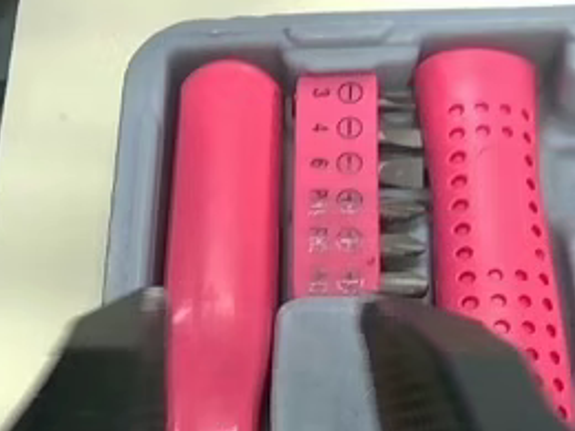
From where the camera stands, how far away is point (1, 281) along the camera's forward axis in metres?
0.18

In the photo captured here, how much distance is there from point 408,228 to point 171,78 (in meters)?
0.06

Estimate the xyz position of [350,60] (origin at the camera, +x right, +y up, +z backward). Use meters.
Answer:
(0.012, 0.031, -0.175)

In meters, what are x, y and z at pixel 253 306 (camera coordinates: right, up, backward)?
(-0.007, -0.016, -0.156)

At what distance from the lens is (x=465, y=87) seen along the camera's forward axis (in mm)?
169

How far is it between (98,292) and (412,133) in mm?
71

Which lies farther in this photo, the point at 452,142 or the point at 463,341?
the point at 452,142

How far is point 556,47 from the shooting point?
6.85 inches

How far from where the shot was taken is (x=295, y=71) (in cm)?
17.7

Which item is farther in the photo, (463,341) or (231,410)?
(231,410)

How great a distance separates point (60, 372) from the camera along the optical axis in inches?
2.98

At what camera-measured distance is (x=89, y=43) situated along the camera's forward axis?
0.20m

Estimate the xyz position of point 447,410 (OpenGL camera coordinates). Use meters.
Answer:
(0.013, -0.016, -0.073)

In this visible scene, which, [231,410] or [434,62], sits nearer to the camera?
[231,410]

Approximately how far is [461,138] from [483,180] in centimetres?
1.0

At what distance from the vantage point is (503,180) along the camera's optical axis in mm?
161

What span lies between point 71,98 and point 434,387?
141 millimetres

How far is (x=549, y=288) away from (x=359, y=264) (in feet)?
0.11

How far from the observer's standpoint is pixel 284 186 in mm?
173

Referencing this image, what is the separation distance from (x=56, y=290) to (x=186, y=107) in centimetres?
4.7

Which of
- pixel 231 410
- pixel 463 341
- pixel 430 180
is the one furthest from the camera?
pixel 430 180

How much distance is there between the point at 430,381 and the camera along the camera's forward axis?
7.7cm

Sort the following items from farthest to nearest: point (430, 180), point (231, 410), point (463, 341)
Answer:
point (430, 180), point (231, 410), point (463, 341)
